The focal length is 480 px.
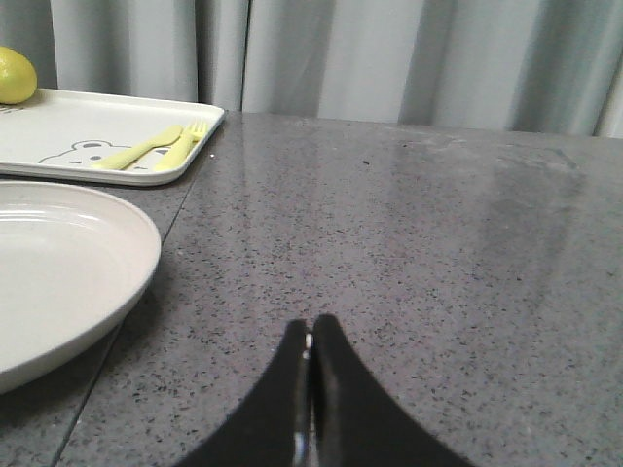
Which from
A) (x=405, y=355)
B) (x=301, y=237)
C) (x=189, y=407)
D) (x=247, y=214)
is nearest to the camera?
(x=189, y=407)

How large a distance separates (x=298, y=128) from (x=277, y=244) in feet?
1.028

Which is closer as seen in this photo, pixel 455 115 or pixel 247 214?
pixel 247 214

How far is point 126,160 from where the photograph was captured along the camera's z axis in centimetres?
43.2

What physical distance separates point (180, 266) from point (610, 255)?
1.032 feet

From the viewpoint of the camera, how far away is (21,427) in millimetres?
186

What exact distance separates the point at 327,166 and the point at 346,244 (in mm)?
167

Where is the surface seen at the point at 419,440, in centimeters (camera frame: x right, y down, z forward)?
(1.5, 3.0, 6.6)

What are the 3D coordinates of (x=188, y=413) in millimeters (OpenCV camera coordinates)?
(-49, 79, 198)

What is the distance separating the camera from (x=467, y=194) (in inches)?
18.03

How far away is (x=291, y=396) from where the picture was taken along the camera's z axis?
3.10 inches

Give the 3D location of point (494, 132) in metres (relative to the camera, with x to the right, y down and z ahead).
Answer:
(0.266, -0.128, 0.689)

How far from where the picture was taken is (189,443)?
0.610 feet

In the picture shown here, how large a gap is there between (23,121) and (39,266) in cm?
32.0

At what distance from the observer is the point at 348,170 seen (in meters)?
0.489

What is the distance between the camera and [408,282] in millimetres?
304

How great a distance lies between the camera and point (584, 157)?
609mm

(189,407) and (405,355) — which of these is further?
(405,355)

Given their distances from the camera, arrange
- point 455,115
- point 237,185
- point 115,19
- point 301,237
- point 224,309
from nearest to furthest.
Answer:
1. point 224,309
2. point 301,237
3. point 237,185
4. point 115,19
5. point 455,115

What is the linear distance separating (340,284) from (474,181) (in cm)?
26.0

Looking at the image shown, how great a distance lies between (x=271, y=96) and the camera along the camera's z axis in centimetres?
68.1

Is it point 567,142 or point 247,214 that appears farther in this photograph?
point 567,142

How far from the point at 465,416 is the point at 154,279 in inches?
7.19
